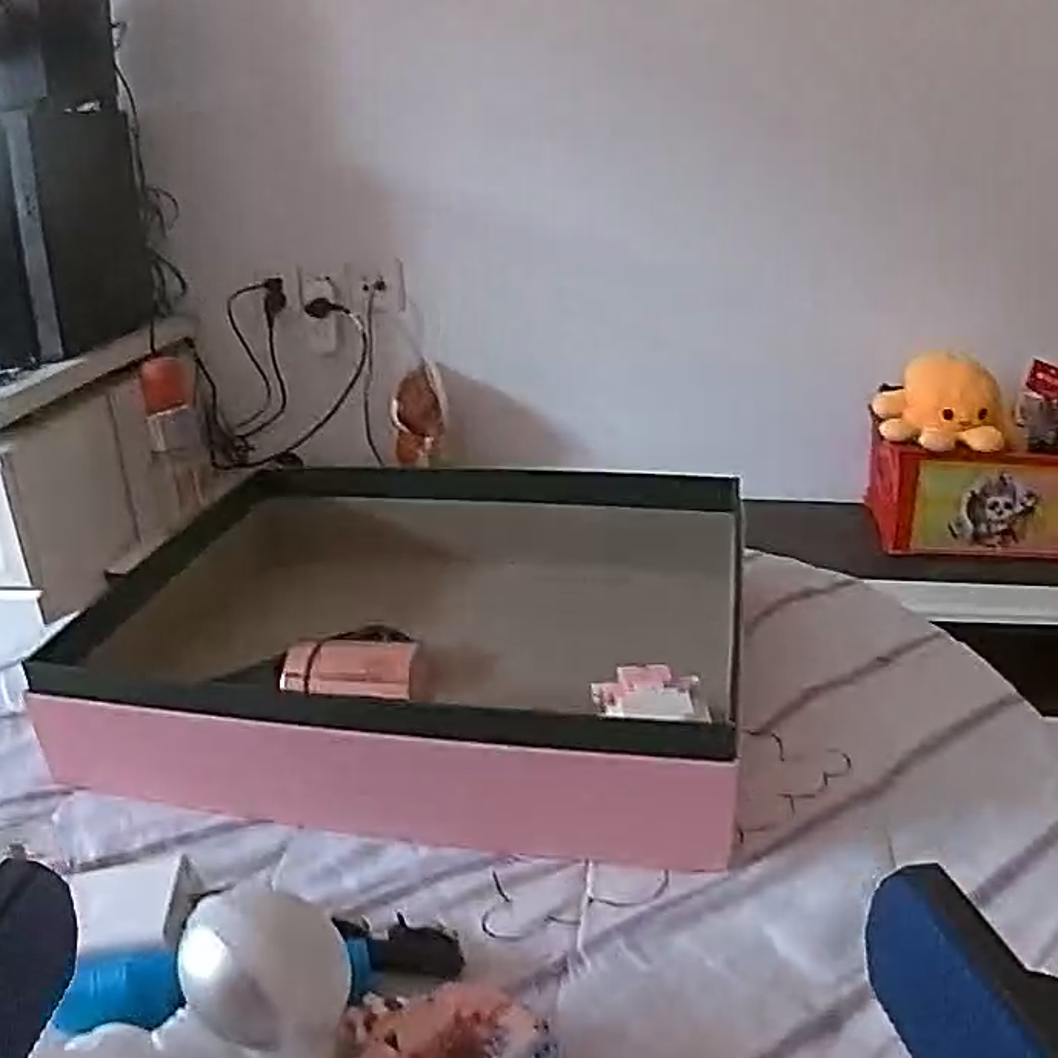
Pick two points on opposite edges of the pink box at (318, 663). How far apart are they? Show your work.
Physical size ~ 31.0 cm
Edges: (33, 656), (735, 674)
Apparent size = sqrt((735 - 33)**2 + (674 - 656)**2) = 702 px
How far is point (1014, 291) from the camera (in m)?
1.213
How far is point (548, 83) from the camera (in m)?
1.243
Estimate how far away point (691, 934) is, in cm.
28.2
